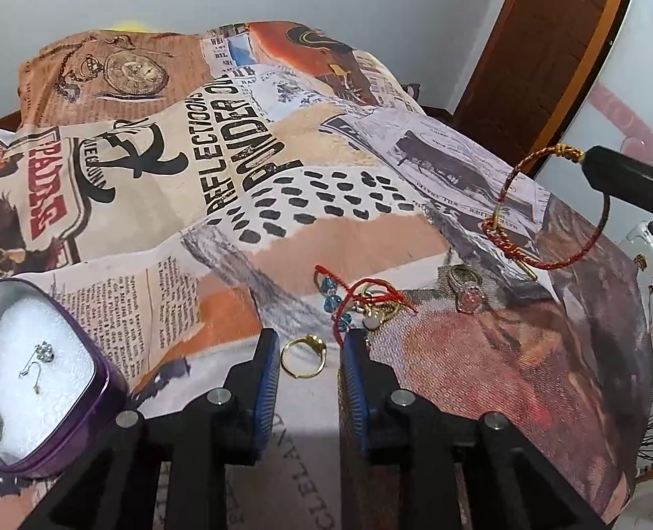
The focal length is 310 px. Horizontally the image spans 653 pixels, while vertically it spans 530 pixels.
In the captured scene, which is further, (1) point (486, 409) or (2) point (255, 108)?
(2) point (255, 108)

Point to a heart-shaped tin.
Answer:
[32, 380]

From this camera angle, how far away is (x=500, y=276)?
0.18m

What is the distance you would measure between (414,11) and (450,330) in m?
1.85

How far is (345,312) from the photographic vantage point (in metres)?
0.13

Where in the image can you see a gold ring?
(304, 355)

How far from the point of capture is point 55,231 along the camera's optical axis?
15.8 centimetres

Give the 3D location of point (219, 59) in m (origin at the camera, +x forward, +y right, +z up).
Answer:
(0.528, -0.227, 0.444)

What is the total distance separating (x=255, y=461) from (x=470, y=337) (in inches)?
4.42

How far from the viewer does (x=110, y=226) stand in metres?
0.17

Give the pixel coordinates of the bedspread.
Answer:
[193,220]

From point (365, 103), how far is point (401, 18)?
137.3cm

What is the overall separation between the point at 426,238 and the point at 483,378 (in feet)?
0.29

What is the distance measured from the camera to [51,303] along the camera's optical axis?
101 millimetres

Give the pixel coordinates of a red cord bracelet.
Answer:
(549, 210)

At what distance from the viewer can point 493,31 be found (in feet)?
4.41

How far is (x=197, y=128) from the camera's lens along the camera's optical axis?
0.807 feet

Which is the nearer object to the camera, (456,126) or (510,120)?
(510,120)

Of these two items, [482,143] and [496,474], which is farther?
[482,143]

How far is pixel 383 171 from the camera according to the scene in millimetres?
217

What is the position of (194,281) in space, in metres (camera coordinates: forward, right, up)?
(0.138, -0.063, -0.008)
